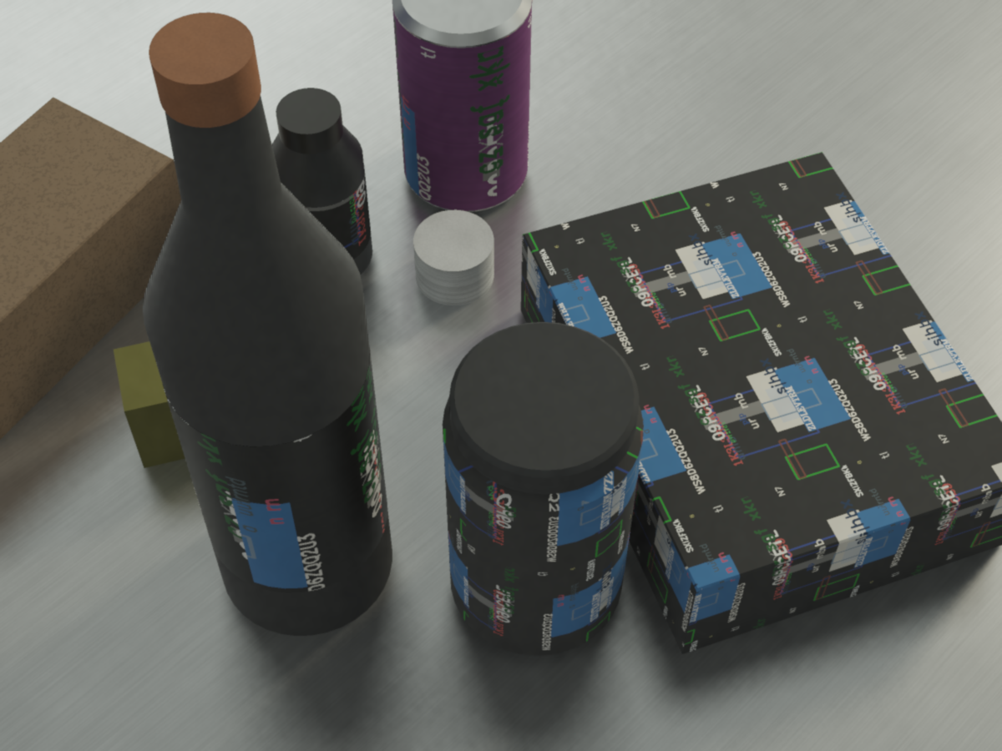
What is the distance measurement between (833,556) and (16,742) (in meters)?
0.345

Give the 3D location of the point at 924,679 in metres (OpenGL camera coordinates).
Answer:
(0.179, -0.129, -0.651)

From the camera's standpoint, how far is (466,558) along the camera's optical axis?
2.003 feet

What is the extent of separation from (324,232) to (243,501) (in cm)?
11.5

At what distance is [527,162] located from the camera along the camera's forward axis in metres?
0.806

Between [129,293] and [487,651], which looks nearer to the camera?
[487,651]

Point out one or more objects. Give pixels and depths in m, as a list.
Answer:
- cylinder (454, 257): 0.751 m
- jar (540, 485): 0.544 m

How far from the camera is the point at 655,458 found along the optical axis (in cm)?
64.5

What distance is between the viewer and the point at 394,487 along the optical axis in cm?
70.5

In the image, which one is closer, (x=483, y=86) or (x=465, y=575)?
(x=465, y=575)

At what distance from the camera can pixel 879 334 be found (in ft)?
2.241

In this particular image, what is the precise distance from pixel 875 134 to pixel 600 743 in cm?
38.4

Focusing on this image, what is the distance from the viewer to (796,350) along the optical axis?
67.8cm

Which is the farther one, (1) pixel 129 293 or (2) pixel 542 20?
(2) pixel 542 20

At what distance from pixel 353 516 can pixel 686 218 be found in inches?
8.98

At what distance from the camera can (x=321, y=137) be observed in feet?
2.299

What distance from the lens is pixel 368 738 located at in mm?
635

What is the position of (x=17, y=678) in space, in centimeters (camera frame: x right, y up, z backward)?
(-20.4, -12.8, -65.0)
